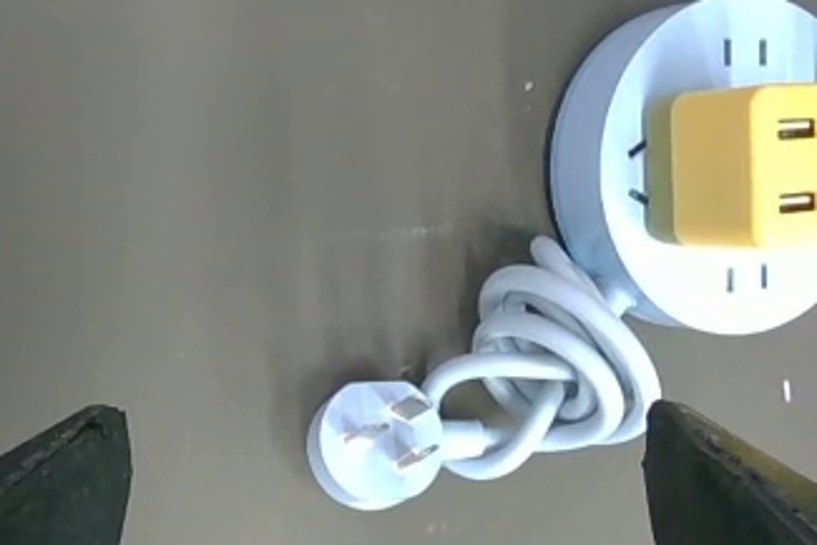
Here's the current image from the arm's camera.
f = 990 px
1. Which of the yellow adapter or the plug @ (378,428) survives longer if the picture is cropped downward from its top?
The plug.
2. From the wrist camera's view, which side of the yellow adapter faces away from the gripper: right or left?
Right.
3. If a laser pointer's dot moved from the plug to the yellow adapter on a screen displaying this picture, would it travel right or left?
Right.
